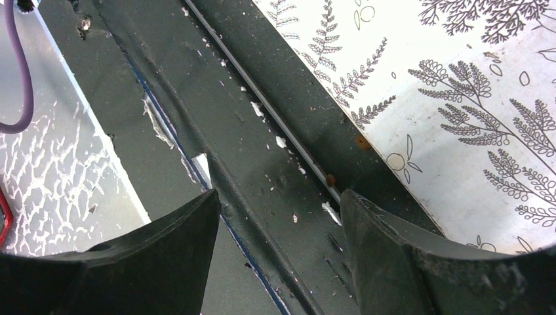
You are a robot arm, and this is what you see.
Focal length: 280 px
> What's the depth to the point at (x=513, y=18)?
11.2cm
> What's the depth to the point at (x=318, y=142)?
15.3cm
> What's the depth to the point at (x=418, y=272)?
6.4cm
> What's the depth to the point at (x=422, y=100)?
12.8cm
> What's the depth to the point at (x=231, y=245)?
17.5cm
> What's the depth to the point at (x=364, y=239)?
10.6cm
